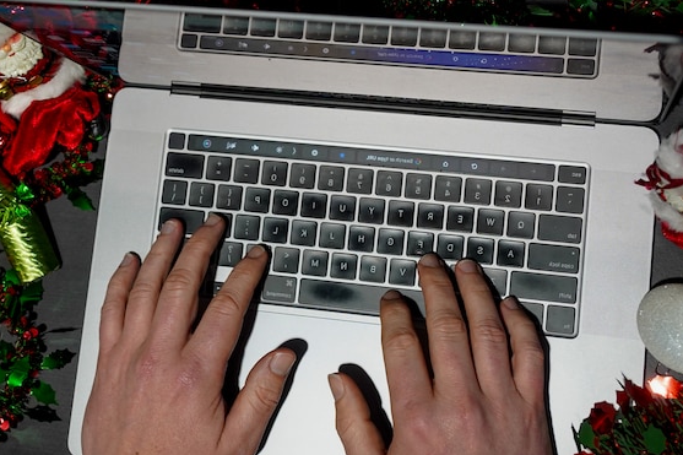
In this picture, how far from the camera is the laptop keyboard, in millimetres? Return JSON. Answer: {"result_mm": 601}
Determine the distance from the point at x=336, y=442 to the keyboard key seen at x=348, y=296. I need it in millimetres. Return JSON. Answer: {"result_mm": 93}
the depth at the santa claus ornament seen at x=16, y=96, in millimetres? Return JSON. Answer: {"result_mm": 649}
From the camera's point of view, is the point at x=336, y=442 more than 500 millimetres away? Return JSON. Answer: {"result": true}
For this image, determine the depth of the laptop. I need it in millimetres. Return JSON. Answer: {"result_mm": 603}
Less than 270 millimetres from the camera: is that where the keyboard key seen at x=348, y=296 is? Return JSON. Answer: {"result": false}
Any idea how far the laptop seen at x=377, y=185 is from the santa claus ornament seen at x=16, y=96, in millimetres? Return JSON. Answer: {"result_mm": 252}
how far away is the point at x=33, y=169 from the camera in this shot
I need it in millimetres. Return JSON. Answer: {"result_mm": 669}
